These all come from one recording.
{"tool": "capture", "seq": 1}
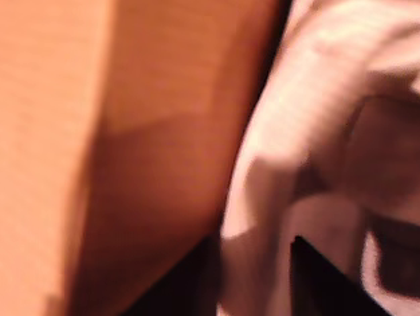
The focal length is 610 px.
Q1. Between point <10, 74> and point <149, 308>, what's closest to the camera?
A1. Point <149, 308>

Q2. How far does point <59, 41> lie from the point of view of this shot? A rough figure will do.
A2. 12 centimetres

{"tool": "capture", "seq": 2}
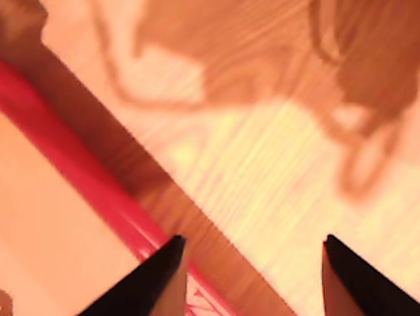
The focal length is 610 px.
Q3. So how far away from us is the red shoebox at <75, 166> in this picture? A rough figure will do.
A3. 29 centimetres

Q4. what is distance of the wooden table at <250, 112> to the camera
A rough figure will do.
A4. 34 centimetres

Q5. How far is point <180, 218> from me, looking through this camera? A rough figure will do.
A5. 34 centimetres

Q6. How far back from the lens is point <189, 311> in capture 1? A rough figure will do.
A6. 10 centimetres

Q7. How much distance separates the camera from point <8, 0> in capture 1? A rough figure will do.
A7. 15 centimetres

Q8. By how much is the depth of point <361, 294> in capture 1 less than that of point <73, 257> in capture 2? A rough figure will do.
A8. 25 centimetres

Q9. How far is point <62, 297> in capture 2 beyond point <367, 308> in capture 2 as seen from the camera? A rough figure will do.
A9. 25 centimetres

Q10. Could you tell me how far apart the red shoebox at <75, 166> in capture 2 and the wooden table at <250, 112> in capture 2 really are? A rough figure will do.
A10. 10 centimetres

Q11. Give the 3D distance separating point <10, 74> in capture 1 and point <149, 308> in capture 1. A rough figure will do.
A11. 7 centimetres

